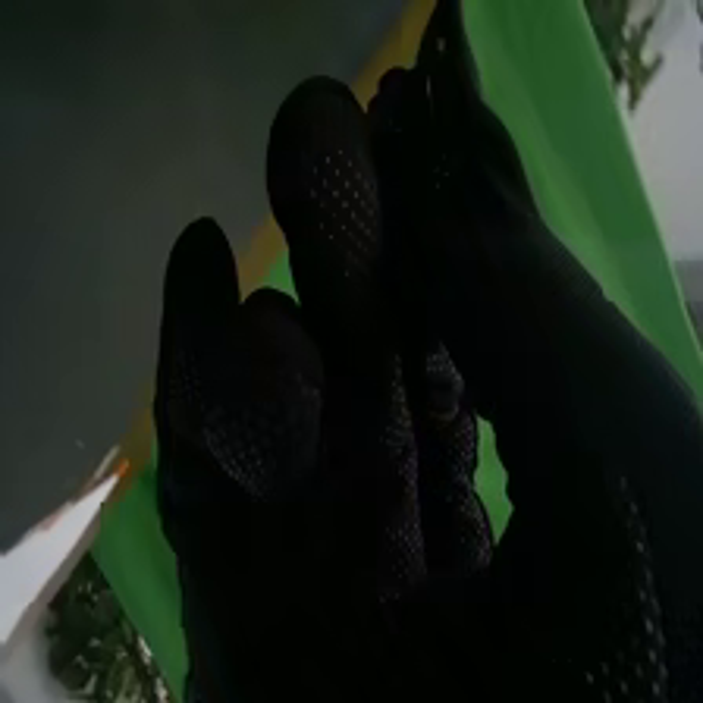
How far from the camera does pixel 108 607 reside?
2.462 meters

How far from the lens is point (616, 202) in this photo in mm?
1267

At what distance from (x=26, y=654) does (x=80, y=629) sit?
283mm

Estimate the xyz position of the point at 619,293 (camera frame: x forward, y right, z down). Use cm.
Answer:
(128.4, 96.8, -11.4)

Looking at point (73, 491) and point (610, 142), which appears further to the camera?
point (610, 142)

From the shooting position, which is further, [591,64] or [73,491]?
[591,64]

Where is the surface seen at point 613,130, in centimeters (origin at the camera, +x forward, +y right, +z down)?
(124.7, 91.8, -43.7)

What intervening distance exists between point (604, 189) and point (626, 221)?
0.107 metres

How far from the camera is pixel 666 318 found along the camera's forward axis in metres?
1.316

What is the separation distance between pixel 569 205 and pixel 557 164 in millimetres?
95

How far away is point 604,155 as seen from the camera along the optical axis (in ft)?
4.113

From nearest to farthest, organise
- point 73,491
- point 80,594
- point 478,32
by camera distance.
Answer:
point 73,491, point 478,32, point 80,594

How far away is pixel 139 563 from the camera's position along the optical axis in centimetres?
127.3

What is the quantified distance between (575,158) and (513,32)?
33.7 cm

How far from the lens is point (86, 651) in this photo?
2437mm

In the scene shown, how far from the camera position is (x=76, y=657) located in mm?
2429

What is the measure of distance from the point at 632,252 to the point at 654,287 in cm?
11.7

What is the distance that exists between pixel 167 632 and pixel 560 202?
1666mm

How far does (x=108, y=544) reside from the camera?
49.76 inches

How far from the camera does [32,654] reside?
2357mm

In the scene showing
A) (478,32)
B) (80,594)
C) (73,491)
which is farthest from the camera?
(80,594)

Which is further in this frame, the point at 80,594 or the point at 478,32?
the point at 80,594

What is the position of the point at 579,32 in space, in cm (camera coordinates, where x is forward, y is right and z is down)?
(122.4, 78.1, -62.0)
